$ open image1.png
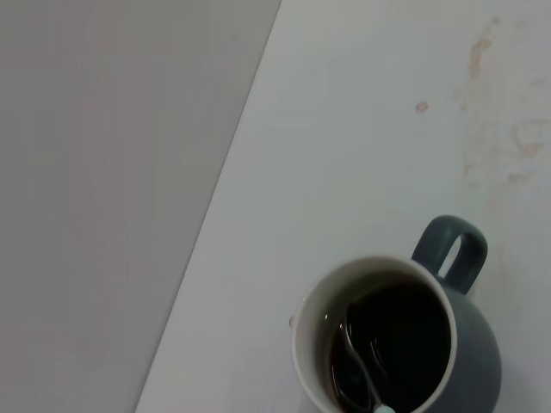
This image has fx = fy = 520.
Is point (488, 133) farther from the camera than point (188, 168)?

Nope

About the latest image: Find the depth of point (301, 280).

Roughly 37.6 cm.

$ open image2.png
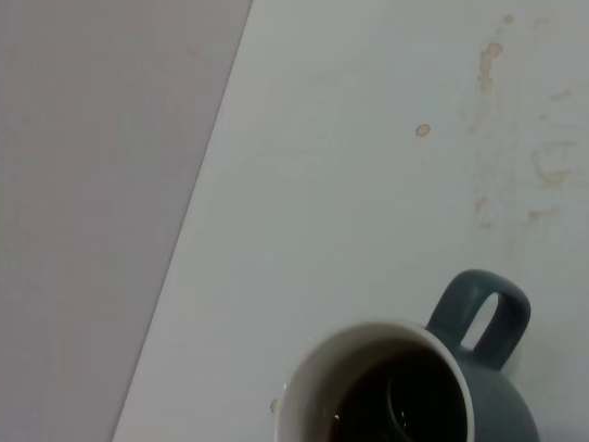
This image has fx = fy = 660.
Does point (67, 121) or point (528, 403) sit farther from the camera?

Farther: point (67, 121)

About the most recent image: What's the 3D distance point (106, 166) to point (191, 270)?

Roughly 8.7 cm in a straight line.

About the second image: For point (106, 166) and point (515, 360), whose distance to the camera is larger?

point (106, 166)

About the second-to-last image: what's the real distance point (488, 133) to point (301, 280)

About 16.0 cm, straight-line.

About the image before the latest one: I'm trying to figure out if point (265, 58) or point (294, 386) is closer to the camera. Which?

point (294, 386)

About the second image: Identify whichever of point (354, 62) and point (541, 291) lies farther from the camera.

That would be point (354, 62).

